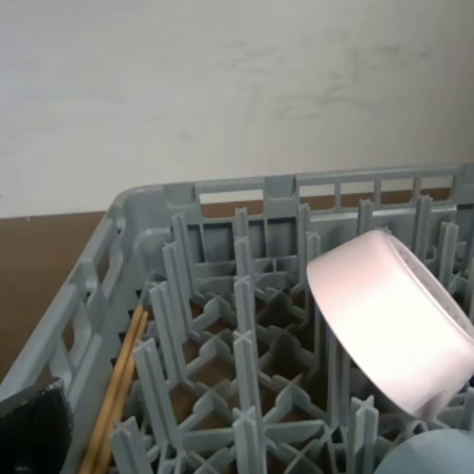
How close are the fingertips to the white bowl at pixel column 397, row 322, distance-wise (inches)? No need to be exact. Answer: 6
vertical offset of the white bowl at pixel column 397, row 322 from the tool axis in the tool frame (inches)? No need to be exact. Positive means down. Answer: 2
